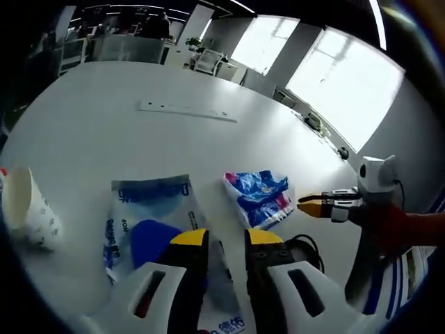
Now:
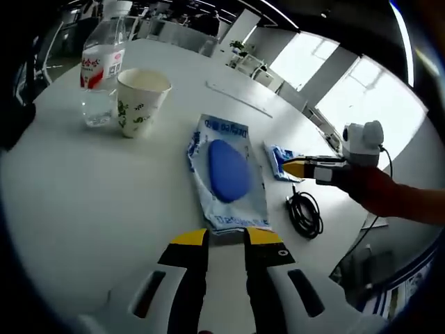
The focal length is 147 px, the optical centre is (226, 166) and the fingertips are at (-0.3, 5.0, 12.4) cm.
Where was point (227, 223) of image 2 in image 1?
out of view
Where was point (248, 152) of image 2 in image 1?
[196, 220]
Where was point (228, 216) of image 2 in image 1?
out of view
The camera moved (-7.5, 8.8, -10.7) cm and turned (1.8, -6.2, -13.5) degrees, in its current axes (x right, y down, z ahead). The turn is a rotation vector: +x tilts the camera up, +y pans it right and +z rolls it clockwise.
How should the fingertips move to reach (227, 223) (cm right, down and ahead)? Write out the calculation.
Same point in image 1: out of view, so can't triangulate
Depth by eye ≈ 15.1 cm
Right of the camera ≈ 0.1 cm
Down from the camera ≈ 6.2 cm
From the fingertips = (right, down, depth) - fingertips = (0.1, 6.2, 15.1) - (-0.3, 5.0, 12.4) = (0.4, 1.2, 2.7) cm
Is that point where the fingertips would close? no
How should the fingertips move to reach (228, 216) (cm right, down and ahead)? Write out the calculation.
Same point in image 1: out of view, so can't triangulate
Depth by eye ≈ 16.6 cm
Right of the camera ≈ 0.2 cm
Down from the camera ≈ 6.0 cm
From the fingertips = (right, down, depth) - fingertips = (0.2, 6.0, 16.6) - (-0.3, 5.0, 12.4) = (0.5, 1.0, 4.2) cm
Is that point where the fingertips would close? no
